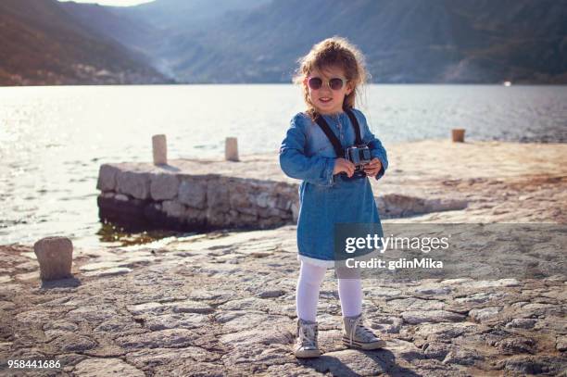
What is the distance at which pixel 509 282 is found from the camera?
4645 mm

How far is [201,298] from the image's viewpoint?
4.55 m

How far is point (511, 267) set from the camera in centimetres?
500

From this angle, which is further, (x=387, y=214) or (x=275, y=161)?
(x=275, y=161)

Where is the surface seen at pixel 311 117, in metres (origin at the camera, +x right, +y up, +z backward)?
(0.17, 0.44, -3.45)

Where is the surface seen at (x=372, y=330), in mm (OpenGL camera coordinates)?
(593, -940, -3742)

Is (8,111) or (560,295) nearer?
(560,295)

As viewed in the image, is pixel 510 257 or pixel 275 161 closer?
pixel 510 257

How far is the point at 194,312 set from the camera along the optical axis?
4.22m

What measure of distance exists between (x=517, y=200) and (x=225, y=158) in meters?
7.30

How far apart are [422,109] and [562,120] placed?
907 inches

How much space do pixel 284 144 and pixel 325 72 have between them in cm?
49

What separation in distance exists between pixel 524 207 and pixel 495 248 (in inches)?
91.5

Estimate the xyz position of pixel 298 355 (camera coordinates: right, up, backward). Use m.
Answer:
(0.09, -0.99, -3.36)

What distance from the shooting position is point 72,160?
25469mm

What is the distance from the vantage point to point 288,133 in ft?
11.1

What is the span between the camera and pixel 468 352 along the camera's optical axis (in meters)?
3.38

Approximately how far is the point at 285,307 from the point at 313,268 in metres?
0.97

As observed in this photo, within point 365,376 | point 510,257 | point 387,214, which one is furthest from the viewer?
point 387,214

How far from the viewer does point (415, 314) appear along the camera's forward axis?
4.09m

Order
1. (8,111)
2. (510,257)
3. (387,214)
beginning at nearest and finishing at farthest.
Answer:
(510,257) < (387,214) < (8,111)

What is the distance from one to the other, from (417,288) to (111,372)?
258cm

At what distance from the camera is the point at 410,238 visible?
6.39 meters
